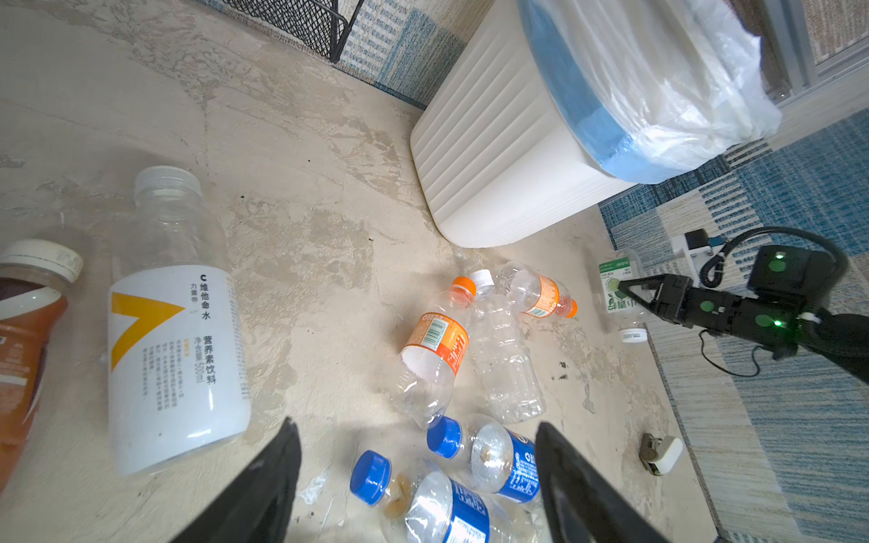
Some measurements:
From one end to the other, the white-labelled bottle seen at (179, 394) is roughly 18.3 cm.
